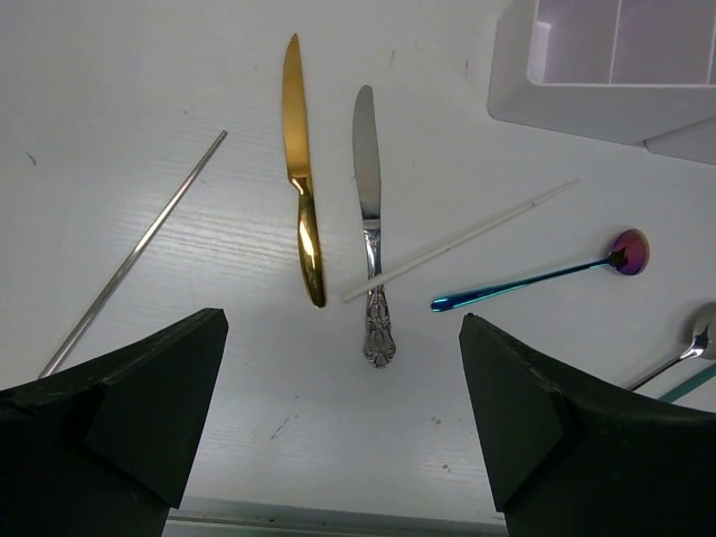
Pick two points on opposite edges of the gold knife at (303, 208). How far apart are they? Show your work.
Physical size ≈ 20.1 cm
Opposite edges: (287, 50), (313, 303)
Size in pixels = sqrt((313 - 287)^2 + (303 - 50)^2) = 254 px
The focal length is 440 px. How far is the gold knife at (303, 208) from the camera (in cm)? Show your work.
Depth = focal length * physical size / size in pixels = 440 * 20.1 / 254 = 34.8 cm
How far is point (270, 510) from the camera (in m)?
0.352
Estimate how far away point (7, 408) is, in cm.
6.3
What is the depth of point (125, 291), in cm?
33.5
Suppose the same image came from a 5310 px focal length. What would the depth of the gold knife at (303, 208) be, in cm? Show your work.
Depth = focal length * physical size / size in pixels = 5310 * 20.1 / 254 = 420.2 cm
